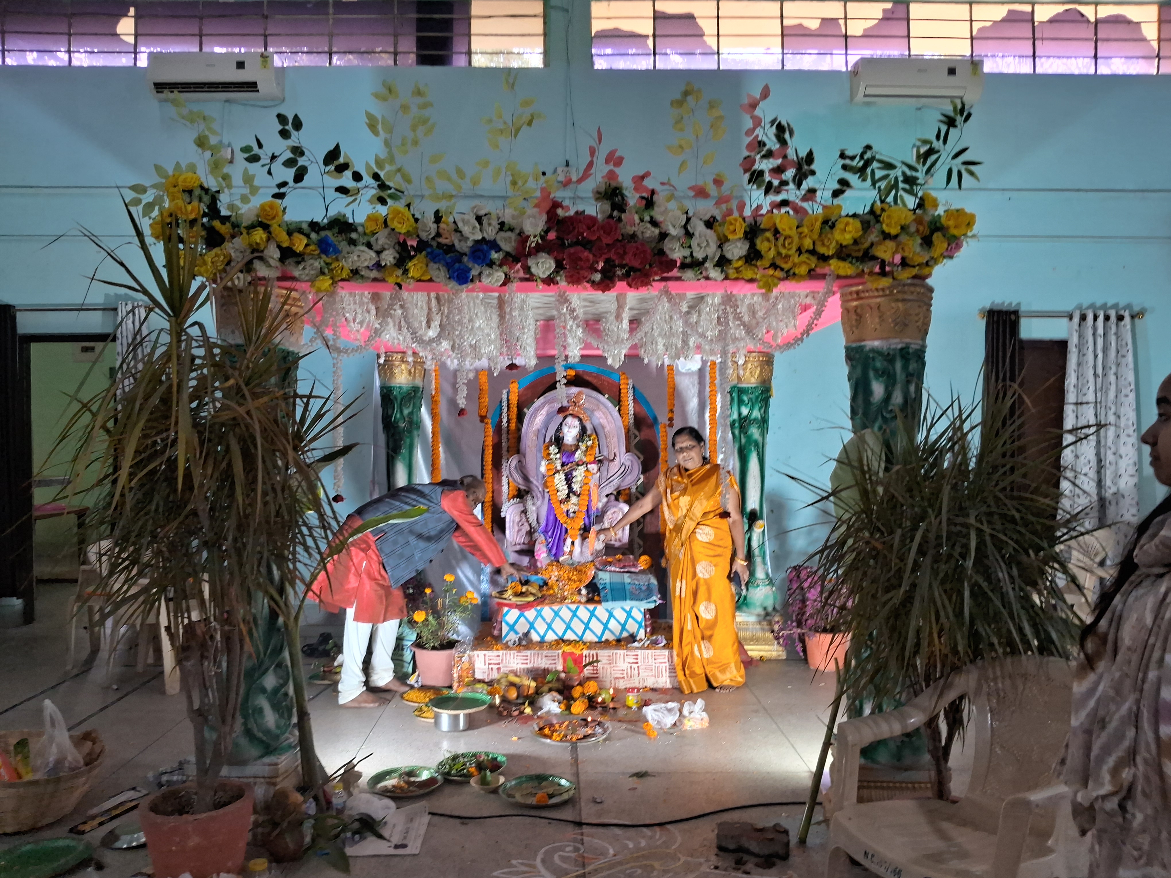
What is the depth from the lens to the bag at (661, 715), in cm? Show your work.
Edge pixels: (642, 711), (679, 711)
True size across the view ≈ 18.8 cm
Size in pixels = 679 − 642 = 37 px
Focal length ≈ 880 px
Depth = focal length × true size / size in pixels = 880 × 18.8 / 37 = 447.1 cm
